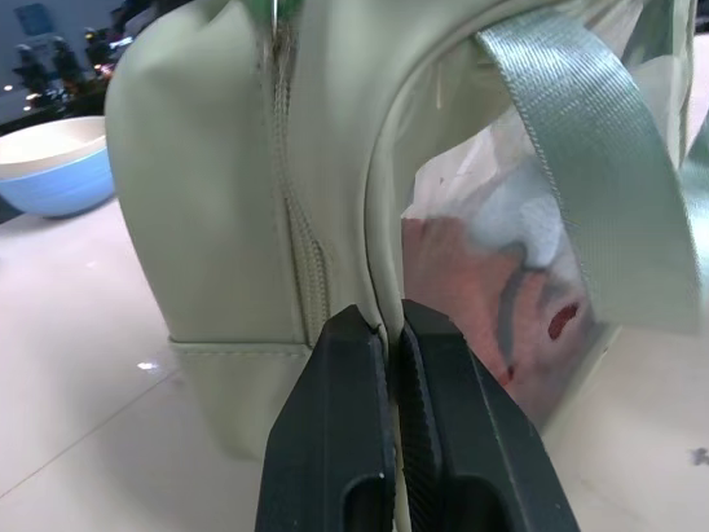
Okay, the surface at (704, 150) versus the surface at (467, 22): which one's closer to the camera? -> The surface at (467, 22).
Need depth of the surface at (273, 42) from the camera. -> Roughly 10.0 cm.
How long would a straight line from the surface at (278, 95) to the surface at (219, 99) be? -> Roughly 1.7 cm.
